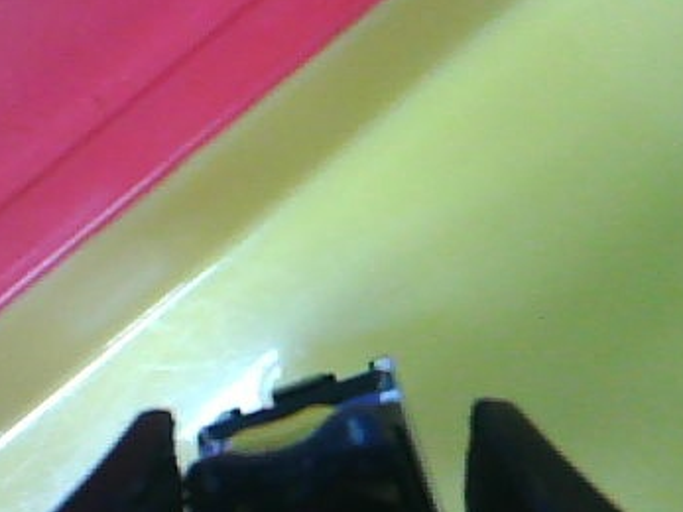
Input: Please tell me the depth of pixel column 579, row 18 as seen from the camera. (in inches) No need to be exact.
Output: 8 inches
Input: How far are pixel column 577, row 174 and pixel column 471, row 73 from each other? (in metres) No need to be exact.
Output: 0.03 metres
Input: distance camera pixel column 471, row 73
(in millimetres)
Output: 199 millimetres
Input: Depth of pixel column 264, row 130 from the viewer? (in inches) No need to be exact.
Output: 7 inches
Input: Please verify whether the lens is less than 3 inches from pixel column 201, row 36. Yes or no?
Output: no
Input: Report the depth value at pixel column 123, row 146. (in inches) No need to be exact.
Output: 7 inches
